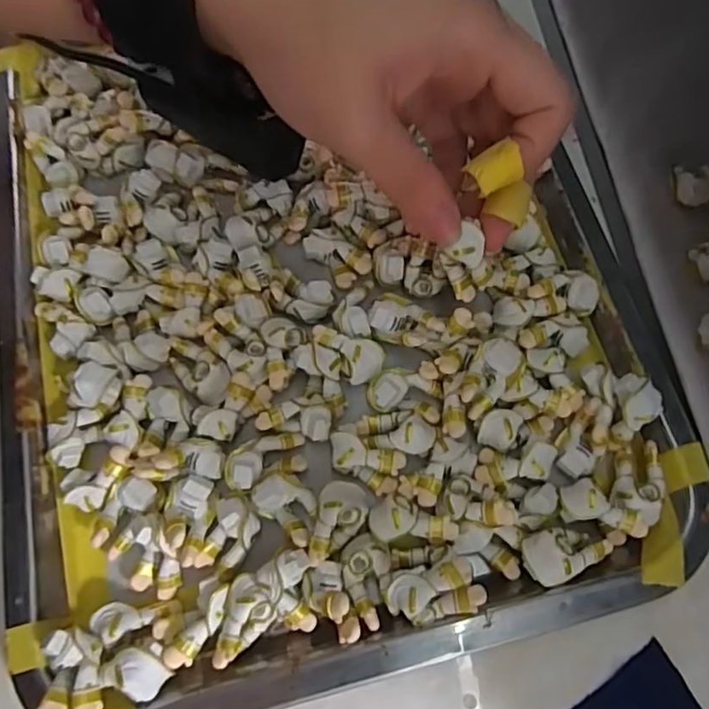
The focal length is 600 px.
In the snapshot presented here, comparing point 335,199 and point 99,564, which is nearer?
point 99,564

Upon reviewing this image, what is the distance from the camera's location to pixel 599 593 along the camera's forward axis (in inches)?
8.12

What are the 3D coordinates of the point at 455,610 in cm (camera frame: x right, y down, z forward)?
(3.6, 9.0, 20.6)

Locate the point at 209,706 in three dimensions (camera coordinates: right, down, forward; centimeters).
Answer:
(-4.9, 12.0, 20.2)

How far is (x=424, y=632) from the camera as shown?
0.206 metres

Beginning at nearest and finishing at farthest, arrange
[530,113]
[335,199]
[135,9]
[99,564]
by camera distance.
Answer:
[530,113] → [135,9] → [99,564] → [335,199]

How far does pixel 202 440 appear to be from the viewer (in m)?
0.241

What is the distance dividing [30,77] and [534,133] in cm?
26.5

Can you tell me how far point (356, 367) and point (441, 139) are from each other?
0.099 metres

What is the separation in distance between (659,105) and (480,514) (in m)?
0.213

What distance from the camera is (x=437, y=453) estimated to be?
0.227 meters

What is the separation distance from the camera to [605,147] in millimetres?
280

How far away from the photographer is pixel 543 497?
8.64 inches

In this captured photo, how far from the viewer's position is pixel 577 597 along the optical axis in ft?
0.677

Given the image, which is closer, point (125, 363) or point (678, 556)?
point (678, 556)

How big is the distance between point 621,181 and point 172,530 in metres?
0.239

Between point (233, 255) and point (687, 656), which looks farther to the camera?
point (233, 255)

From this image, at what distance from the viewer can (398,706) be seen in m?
0.212

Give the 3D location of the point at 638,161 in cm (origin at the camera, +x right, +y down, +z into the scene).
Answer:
(13.0, -8.7, 27.0)

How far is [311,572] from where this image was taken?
22.1cm

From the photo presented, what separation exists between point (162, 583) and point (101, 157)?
0.652ft

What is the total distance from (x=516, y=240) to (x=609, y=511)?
12.2 centimetres

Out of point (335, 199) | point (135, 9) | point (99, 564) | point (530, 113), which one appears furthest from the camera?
point (335, 199)
